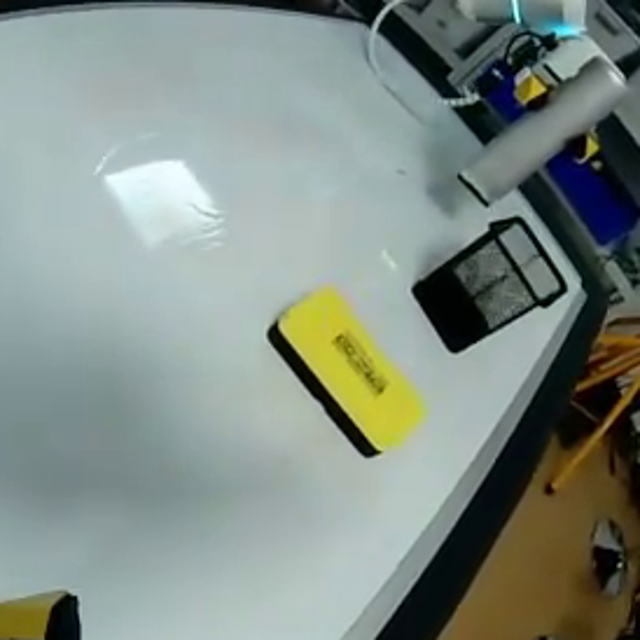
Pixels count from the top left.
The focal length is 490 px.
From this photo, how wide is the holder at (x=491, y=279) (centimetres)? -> 7.3 centimetres
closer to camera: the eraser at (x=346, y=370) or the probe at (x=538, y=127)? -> the eraser
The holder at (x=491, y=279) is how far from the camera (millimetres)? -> 381 millimetres
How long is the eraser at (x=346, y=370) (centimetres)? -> 11.2 centimetres
